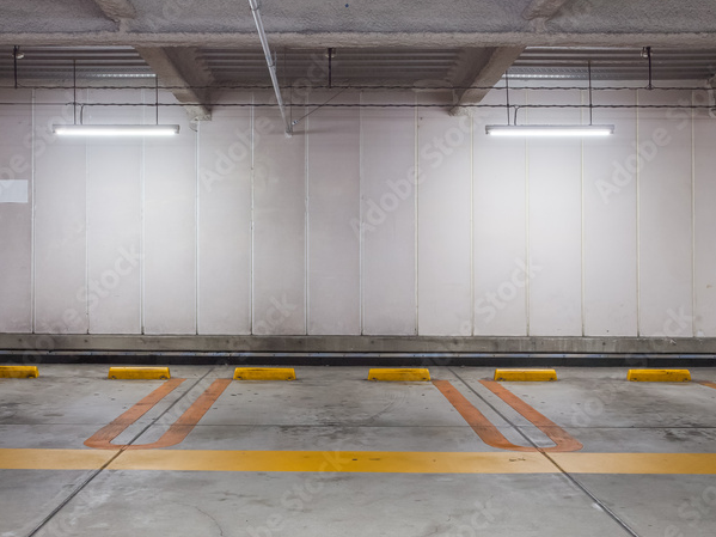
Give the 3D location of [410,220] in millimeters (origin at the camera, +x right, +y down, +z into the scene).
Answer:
(916, -840, 10688)

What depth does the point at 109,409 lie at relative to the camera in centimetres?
673

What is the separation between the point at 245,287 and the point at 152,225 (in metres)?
2.01

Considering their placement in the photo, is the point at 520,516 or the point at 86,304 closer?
the point at 520,516

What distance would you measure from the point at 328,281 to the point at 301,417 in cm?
437

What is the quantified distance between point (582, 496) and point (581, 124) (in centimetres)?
805

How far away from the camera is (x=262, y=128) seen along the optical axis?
35.2 ft

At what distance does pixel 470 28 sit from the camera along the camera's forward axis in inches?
251

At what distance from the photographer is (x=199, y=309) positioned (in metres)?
10.6

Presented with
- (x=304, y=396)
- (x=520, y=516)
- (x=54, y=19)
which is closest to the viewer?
(x=520, y=516)

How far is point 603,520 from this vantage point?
3.71 m

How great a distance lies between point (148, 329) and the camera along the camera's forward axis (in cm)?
1060

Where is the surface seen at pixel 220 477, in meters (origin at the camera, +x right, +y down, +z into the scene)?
(-1.02, 1.55, 4.41)

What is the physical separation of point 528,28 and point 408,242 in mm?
4859

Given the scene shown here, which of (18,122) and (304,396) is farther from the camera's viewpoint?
(18,122)

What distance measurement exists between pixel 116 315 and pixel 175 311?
3.47 ft

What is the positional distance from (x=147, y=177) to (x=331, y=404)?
587cm

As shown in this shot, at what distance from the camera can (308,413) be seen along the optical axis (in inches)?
265

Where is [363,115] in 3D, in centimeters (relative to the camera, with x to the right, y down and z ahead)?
(9, -271, 1075)

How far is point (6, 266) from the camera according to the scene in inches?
416

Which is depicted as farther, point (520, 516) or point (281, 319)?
point (281, 319)

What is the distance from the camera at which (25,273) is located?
1057 centimetres

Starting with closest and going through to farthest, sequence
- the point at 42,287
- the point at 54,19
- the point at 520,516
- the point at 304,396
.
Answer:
1. the point at 520,516
2. the point at 54,19
3. the point at 304,396
4. the point at 42,287
